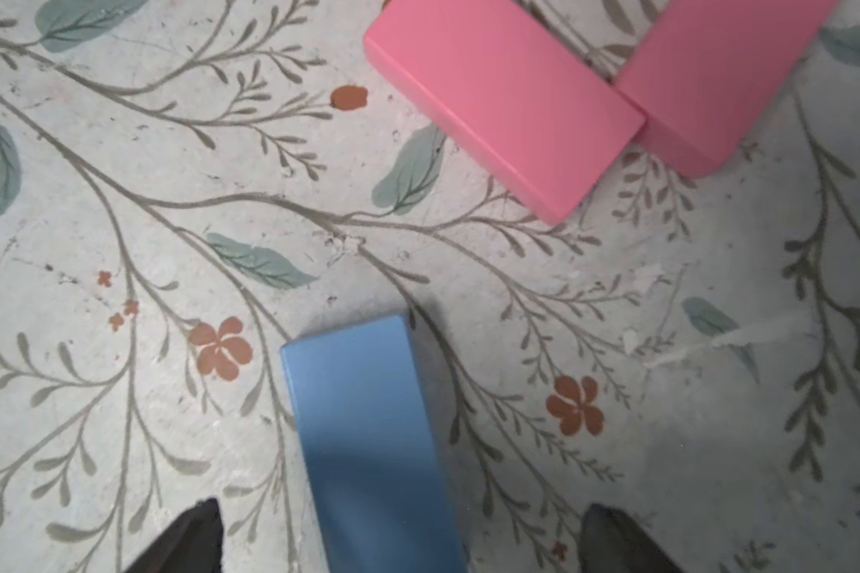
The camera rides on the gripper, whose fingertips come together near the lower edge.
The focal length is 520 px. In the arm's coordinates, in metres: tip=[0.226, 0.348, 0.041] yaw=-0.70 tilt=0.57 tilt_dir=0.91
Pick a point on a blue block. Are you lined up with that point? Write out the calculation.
Blue block: at (378, 476)
Where the gripper would land: (412, 506)
Gap right in the picture ≈ -0.007 m
Gap up in the picture ≈ 0.005 m
Picture right, in the arm's axes = (cos(yaw), sin(yaw)) = (cos(-0.70), sin(-0.70)) = (0.765, -0.644)
Picture up, in the arm's axes = (-sin(yaw), cos(yaw)) = (0.644, 0.765)
Move = gap right · picture right + gap up · picture up = -0.007 · (0.765, -0.644) + 0.005 · (0.644, 0.765) = (-0.002, 0.008) m
Goal = tip + move = (0.226, 0.348) + (-0.002, 0.008) = (0.224, 0.356) m
Length of the move = √((-0.002)² + 0.008²) = 0.008 m
Lined up (within 0.02 m)? 0.008 < 0.02, so yes
